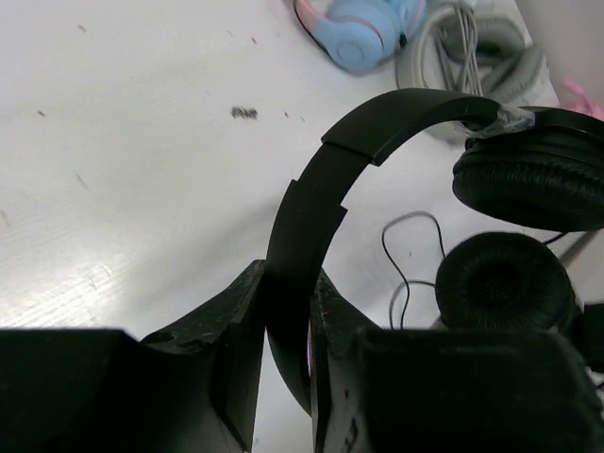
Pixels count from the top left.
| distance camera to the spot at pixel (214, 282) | 14 in |
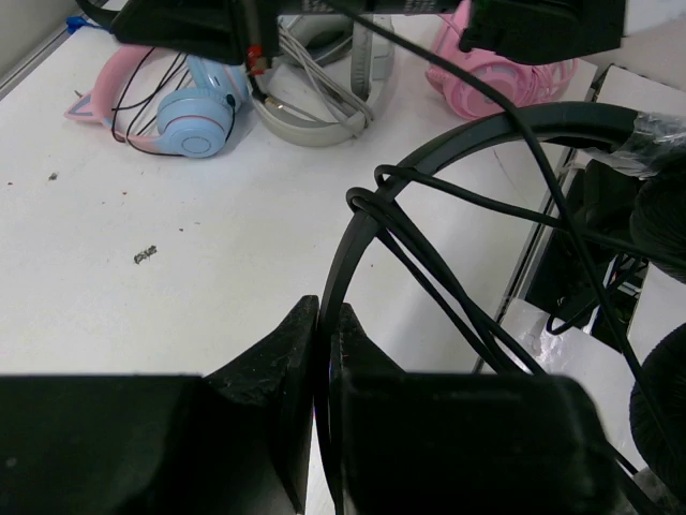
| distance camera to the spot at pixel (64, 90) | 22 in |
